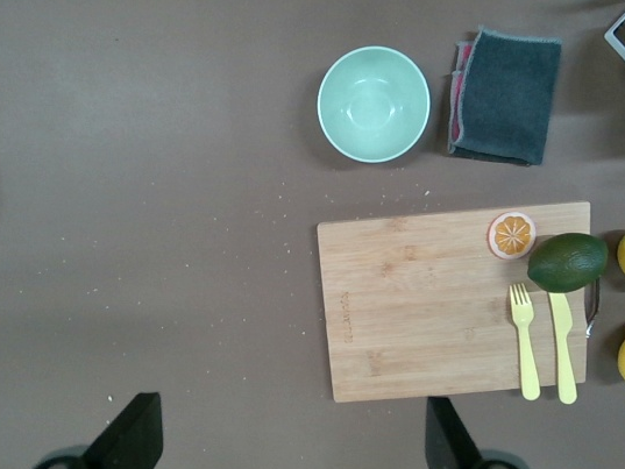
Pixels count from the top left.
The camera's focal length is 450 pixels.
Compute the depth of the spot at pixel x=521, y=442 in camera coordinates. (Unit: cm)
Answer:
approximately 59.9 cm
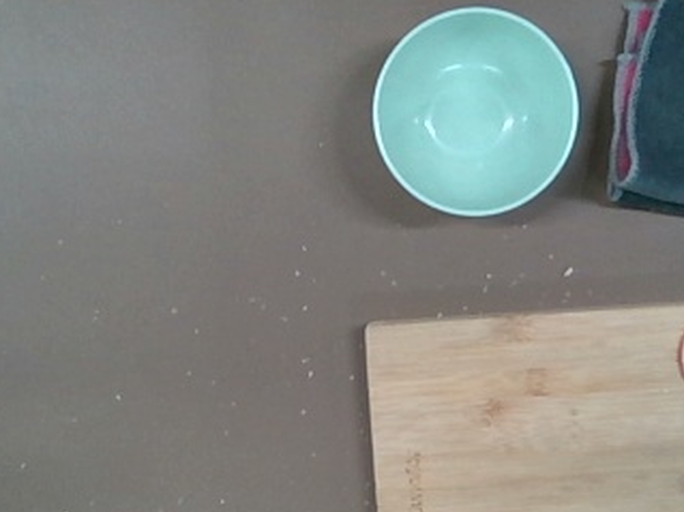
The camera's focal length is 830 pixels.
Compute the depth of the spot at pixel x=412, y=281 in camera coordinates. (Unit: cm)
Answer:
approximately 55.0 cm
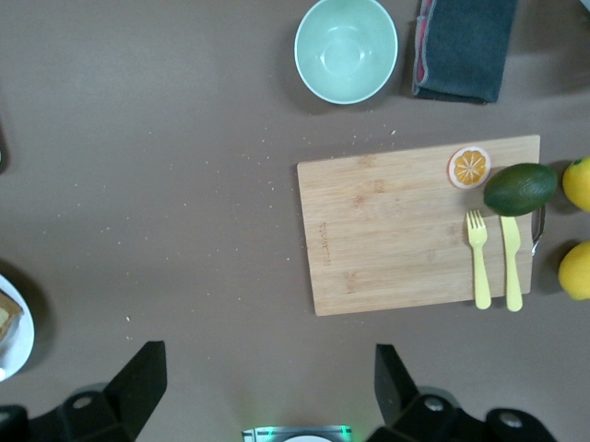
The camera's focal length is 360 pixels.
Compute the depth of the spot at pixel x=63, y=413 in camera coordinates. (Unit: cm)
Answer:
approximately 10.0 cm
